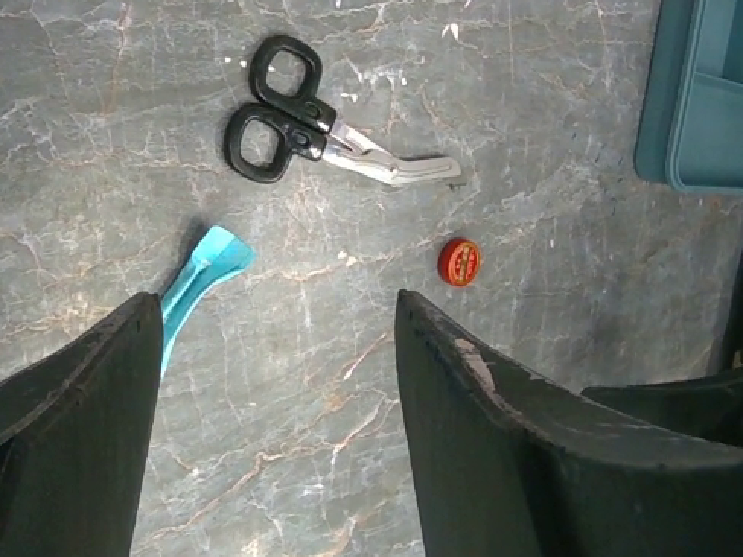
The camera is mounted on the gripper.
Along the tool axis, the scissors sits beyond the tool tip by 0.134 m.
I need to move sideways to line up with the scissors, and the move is 0.017 m right.
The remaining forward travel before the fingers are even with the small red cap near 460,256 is 0.130 m.
